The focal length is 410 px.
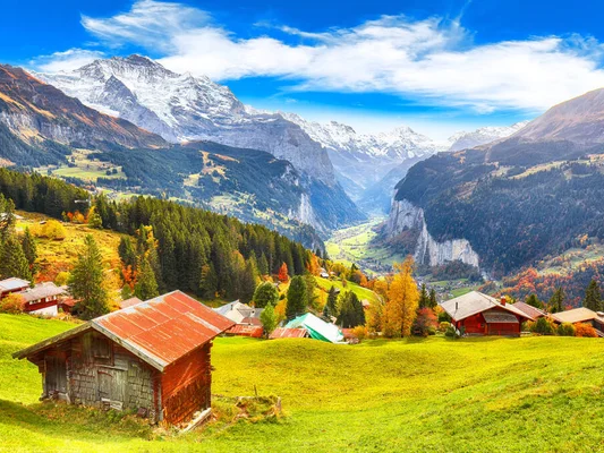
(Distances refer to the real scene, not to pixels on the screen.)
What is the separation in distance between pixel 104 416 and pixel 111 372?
91.3 inches

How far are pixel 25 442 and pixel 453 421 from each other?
63.9 feet

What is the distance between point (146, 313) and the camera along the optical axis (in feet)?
85.5

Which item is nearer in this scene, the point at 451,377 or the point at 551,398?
the point at 551,398

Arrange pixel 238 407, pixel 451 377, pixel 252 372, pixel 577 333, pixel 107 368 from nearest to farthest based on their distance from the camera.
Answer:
pixel 107 368, pixel 238 407, pixel 451 377, pixel 252 372, pixel 577 333

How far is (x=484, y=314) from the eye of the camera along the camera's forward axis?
2861 inches

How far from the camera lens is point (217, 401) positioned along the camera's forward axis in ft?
95.5

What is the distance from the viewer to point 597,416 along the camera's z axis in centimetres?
1697

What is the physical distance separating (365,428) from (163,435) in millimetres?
11405

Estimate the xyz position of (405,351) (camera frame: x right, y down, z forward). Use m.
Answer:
(12.75, 15.48, 49.65)

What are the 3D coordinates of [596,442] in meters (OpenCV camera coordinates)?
(11.00, 8.07, 14.79)

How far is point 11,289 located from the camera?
3001 inches

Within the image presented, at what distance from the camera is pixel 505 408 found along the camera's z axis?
20685 mm

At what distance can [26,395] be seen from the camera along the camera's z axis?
27.0 meters

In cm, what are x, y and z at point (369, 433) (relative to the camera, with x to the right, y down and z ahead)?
(384, 1164, 2269)

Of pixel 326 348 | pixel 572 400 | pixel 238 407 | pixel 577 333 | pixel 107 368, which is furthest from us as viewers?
pixel 577 333

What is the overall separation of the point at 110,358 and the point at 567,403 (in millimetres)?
23968

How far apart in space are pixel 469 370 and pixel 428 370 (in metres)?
4.63

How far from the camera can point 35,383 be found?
1231 inches

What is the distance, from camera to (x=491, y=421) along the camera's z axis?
64.7 feet

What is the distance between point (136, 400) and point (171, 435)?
2.81m

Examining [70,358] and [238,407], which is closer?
[70,358]
